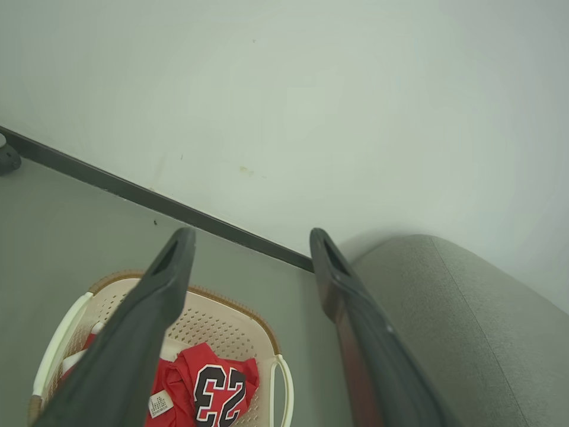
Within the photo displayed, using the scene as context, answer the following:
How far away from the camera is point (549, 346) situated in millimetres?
549

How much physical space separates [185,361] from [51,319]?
229 millimetres

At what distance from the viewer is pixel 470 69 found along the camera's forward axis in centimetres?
49.9

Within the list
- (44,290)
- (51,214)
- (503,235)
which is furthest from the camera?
(503,235)

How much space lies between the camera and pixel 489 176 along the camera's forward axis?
0.653 m

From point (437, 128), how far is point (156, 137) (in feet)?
1.739

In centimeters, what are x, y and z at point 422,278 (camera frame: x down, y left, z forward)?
(13.4, -28.4, 61.2)

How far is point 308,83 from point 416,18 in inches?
6.93

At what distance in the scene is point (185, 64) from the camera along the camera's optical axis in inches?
17.73

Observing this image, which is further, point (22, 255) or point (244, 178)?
point (244, 178)

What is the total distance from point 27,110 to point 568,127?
3.329 feet

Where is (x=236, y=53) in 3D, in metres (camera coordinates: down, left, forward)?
(-0.252, 0.074, 0.450)

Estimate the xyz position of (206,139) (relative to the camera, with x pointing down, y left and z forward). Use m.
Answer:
(-0.143, 0.148, 0.541)

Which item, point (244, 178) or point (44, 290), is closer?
point (44, 290)

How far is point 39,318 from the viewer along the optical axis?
380 mm

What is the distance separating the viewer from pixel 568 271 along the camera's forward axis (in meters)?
0.901

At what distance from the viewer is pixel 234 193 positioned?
0.636 meters

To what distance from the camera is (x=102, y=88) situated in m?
0.456

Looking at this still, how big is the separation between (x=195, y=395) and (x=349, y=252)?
555mm

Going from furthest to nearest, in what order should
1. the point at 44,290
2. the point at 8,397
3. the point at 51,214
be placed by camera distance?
the point at 51,214 > the point at 44,290 > the point at 8,397

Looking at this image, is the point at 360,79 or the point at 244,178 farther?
the point at 244,178

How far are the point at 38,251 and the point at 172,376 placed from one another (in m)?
0.320

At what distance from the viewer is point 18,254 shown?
1.349 ft
